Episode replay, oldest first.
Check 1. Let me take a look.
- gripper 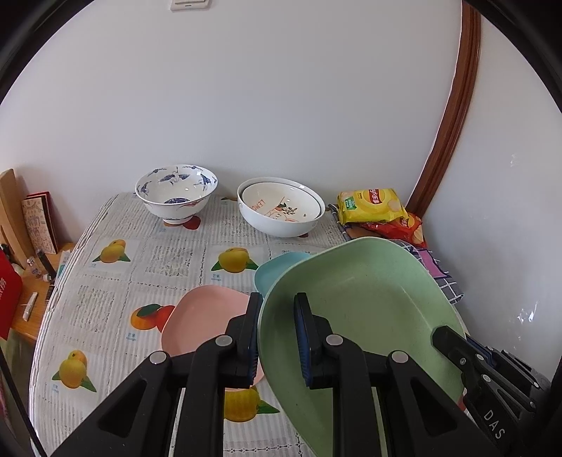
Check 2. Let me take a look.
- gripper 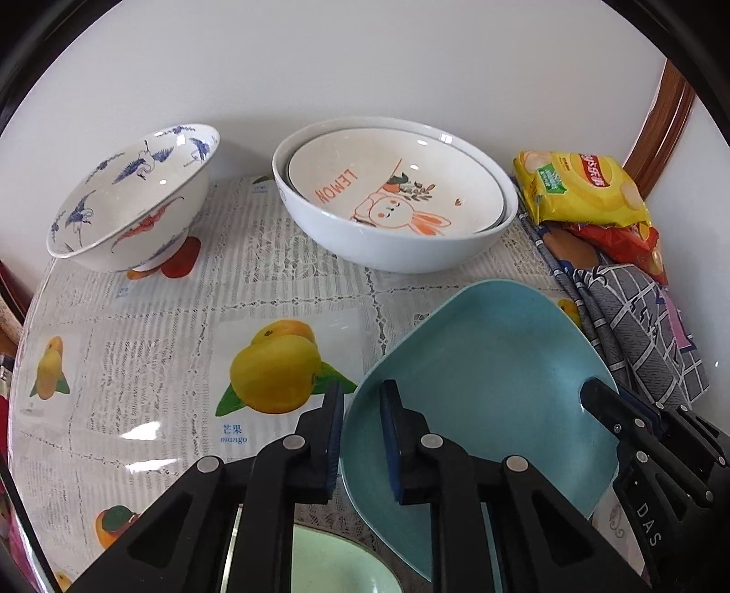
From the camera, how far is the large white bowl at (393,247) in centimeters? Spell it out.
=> sixteen centimetres
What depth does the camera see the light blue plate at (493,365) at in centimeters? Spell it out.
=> fifteen centimetres
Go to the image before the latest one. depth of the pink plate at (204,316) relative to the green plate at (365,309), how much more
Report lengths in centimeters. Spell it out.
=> fourteen centimetres
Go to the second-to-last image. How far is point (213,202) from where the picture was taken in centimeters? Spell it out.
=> fifty-two centimetres
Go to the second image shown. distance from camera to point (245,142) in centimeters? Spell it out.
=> twenty-five centimetres
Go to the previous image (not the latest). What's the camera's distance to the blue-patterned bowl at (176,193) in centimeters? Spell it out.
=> forty-eight centimetres
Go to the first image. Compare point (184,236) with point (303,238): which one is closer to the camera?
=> point (184,236)
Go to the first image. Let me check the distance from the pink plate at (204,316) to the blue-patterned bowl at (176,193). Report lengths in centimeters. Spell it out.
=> thirty-three centimetres
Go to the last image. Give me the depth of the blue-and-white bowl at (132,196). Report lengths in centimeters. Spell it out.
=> twenty centimetres
